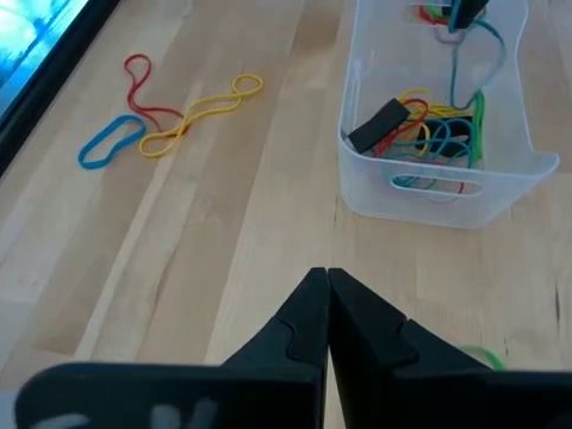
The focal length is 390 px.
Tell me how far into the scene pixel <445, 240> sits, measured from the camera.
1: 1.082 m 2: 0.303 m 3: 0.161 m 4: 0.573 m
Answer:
2: 0.303 m
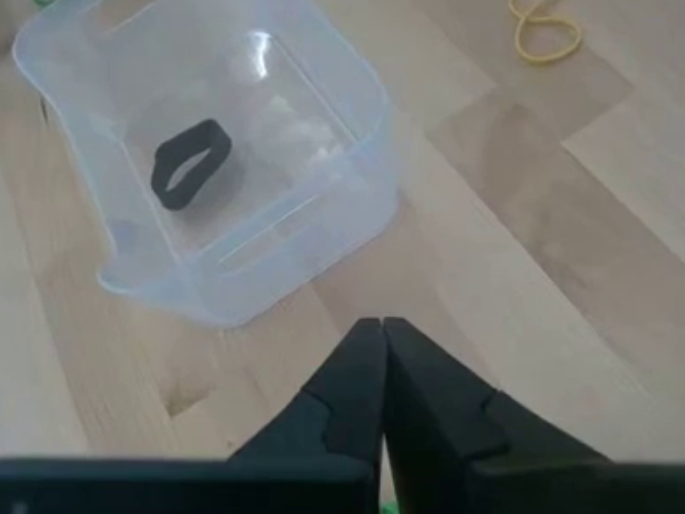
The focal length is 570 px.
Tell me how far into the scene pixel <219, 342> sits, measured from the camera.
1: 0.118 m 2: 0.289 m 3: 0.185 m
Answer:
2: 0.289 m
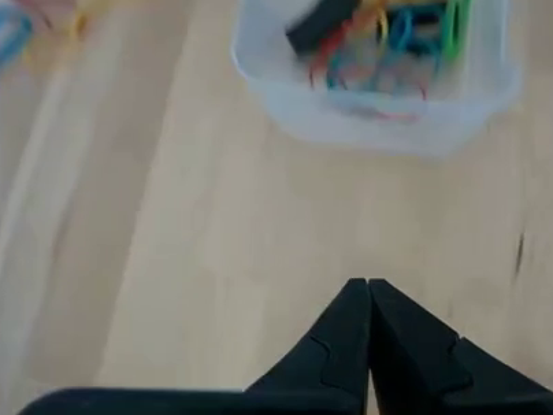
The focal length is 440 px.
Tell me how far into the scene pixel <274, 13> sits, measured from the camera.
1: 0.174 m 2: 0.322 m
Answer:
2: 0.322 m
